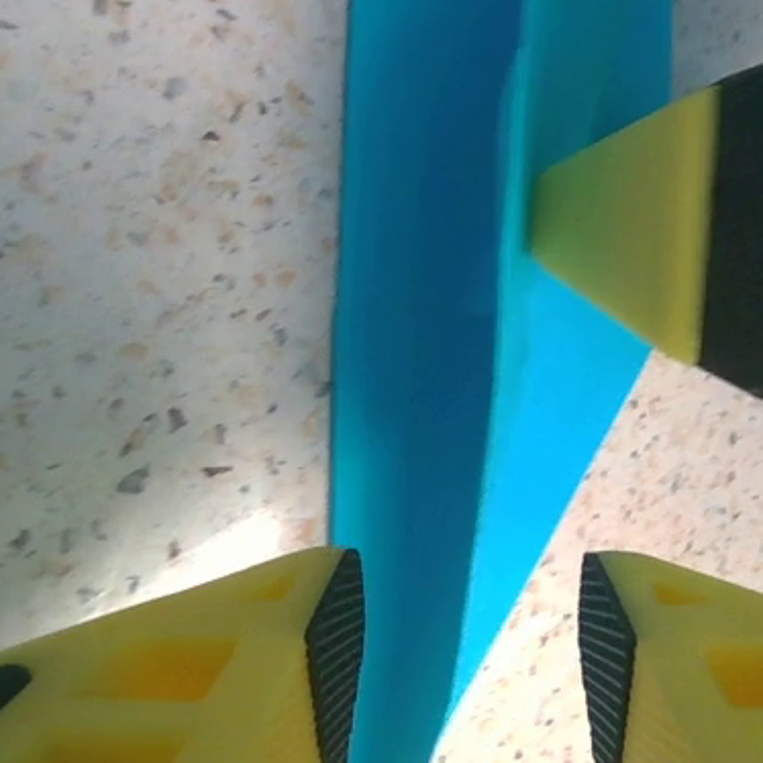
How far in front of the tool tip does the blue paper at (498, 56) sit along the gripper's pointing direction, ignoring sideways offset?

9.0 cm

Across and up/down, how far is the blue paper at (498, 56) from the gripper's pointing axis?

0.4 cm right, then 4.4 cm up

